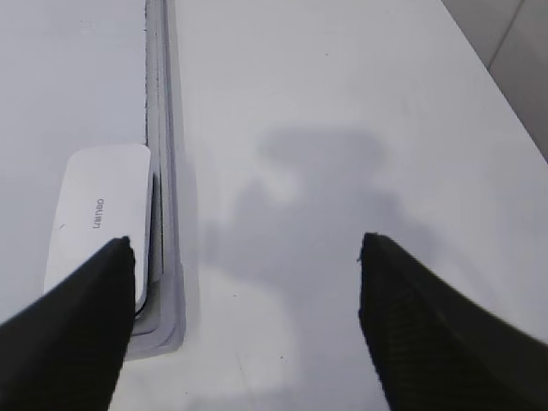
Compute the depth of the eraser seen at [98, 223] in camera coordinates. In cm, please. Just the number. 30.8
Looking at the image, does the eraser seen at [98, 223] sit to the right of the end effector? No.
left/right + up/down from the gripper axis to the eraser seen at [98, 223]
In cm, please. left: 9.5 / down: 8.8
